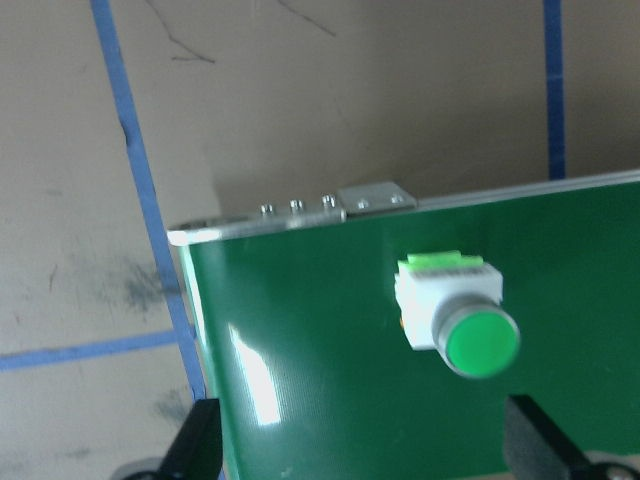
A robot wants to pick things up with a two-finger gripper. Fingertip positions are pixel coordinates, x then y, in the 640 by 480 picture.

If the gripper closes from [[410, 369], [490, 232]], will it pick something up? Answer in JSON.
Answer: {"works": true}

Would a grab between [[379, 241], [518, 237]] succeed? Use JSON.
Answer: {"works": false, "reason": "misses"}

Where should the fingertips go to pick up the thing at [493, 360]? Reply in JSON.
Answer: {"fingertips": [[379, 305], [514, 298]]}

